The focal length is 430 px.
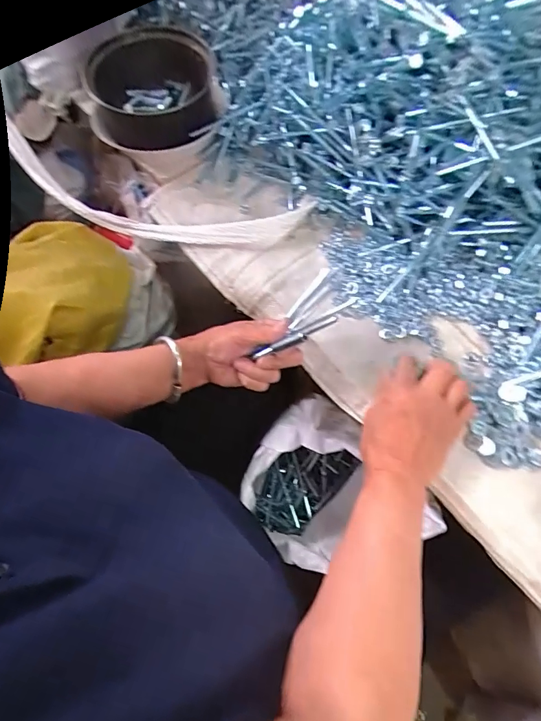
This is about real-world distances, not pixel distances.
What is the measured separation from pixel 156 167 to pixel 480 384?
0.52 metres

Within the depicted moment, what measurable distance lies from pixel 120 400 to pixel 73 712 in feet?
1.08

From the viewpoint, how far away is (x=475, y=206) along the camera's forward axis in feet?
1.80

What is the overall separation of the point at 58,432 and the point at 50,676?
0.634 ft

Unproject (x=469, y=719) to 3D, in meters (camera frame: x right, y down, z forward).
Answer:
(0.310, 0.559, 0.664)

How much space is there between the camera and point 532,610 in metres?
0.65

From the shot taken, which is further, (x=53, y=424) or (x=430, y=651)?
(x=430, y=651)

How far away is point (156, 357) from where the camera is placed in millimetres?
477

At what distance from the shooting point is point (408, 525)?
355 millimetres

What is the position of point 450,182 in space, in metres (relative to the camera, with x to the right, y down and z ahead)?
(0.210, -0.207, 0.496)

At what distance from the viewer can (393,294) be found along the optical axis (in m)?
0.52

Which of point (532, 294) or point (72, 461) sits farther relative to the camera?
point (532, 294)

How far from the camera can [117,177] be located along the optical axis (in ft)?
2.65

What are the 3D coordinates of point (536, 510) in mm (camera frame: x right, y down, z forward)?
(256, 144, 411)

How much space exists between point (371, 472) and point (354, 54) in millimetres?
453

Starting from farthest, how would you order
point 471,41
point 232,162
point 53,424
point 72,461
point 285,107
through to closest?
point 232,162 → point 285,107 → point 471,41 → point 53,424 → point 72,461

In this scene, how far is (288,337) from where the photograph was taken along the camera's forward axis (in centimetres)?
44.5

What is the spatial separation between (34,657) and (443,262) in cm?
53.5

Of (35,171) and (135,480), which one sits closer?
(135,480)

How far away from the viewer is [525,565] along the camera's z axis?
15.58 inches

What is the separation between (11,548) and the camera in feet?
0.70

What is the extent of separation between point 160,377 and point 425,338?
30.9 centimetres

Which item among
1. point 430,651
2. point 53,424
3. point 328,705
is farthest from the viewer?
point 430,651
